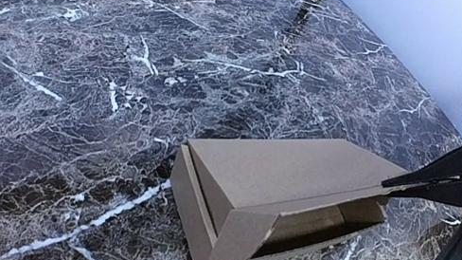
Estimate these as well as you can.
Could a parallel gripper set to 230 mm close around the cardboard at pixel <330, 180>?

Yes

